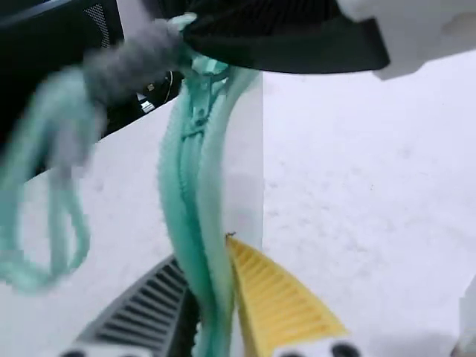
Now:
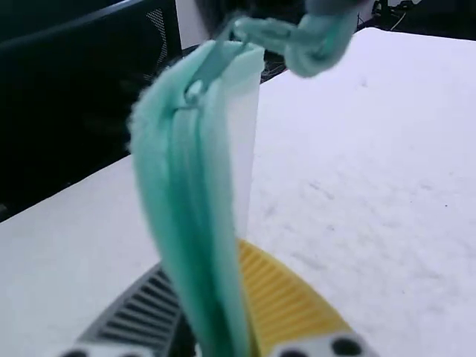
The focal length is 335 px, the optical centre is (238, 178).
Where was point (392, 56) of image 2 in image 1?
hidden
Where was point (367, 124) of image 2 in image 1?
[308, 105]
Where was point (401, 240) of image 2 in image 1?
[337, 209]
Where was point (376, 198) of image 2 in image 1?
[316, 173]
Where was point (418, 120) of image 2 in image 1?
[352, 101]
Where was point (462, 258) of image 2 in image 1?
[386, 221]
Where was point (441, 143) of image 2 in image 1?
[371, 121]
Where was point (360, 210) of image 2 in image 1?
[302, 186]
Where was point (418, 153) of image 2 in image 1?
[351, 131]
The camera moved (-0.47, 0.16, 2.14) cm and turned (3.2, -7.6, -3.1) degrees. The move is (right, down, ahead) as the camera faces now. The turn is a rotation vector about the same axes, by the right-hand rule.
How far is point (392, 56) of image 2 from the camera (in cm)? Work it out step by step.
Same point in image 1: hidden, so can't triangulate
Depth ≈ 62.8 cm
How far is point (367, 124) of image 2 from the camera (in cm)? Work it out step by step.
Same point in image 1: (308, 105)
Lens distortion: small
Without the rotation = (308, 105) rotated by (-3.2, 7.6, 3.1) degrees = (358, 127)
Shift in x = 358 − 367 = -9 px, too small to triangulate
Depth ≈ 46.9 cm
